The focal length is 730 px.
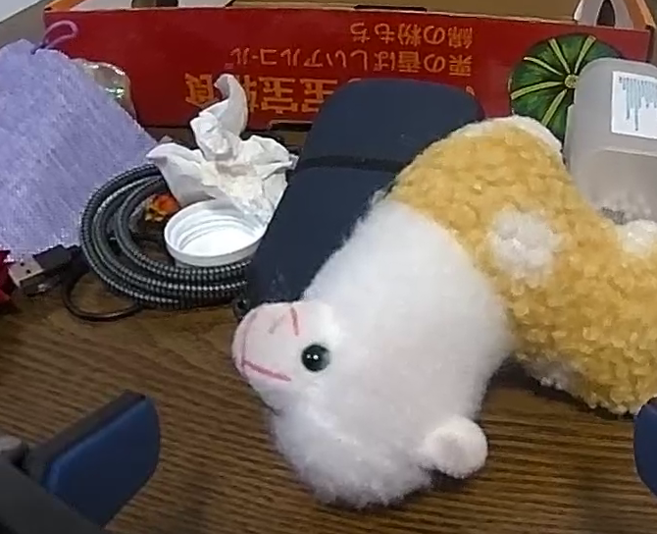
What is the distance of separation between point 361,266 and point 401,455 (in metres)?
0.049

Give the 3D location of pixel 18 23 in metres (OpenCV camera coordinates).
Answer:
(-0.303, -0.228, 0.630)

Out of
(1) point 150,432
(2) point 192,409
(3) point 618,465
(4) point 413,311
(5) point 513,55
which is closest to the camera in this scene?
(1) point 150,432

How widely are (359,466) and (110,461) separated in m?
0.075

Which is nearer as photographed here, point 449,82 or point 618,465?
point 618,465

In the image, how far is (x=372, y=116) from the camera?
0.300 metres

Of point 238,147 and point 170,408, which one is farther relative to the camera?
point 238,147

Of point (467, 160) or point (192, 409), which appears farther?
point (192, 409)

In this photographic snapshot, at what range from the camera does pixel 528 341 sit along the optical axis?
196 millimetres

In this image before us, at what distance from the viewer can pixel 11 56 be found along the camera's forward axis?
0.354 m

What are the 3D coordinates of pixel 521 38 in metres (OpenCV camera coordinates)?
(0.090, -0.108, 0.325)

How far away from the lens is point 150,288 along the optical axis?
267 millimetres

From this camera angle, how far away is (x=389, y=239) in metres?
0.192

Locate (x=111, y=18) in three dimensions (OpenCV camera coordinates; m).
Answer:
(-0.119, -0.132, 0.366)

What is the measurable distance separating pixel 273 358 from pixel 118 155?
194 mm

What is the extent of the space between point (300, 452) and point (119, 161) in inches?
8.08

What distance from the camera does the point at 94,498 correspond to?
10.7 cm

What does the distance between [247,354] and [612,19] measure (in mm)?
347

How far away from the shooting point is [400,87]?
12.53 inches

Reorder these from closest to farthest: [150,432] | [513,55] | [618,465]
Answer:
[150,432], [618,465], [513,55]

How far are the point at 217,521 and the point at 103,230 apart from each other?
139 mm

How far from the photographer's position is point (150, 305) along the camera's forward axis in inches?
10.74

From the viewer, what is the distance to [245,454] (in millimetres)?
219
